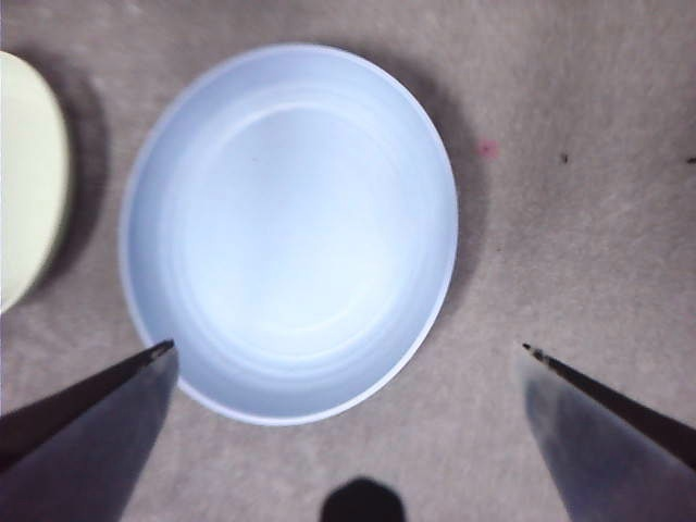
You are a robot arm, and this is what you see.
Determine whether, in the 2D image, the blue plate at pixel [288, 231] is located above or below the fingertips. above
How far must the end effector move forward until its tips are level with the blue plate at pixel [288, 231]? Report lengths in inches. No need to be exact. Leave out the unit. 6
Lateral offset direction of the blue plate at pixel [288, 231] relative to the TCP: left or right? left
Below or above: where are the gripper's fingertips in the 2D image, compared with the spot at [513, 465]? above
